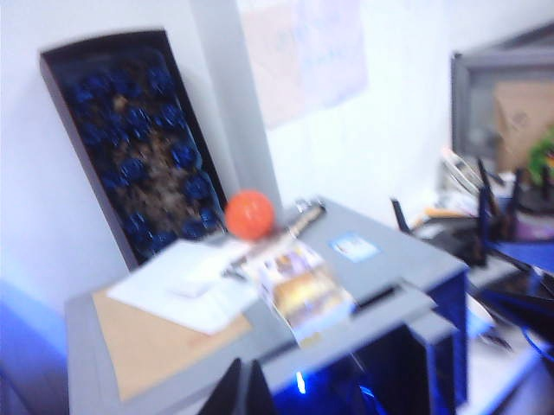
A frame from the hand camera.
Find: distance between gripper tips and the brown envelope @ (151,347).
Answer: Something like 38.7 cm.
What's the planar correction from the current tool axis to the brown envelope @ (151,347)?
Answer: Move the gripper 14.1 cm to the left and 26.8 cm down.
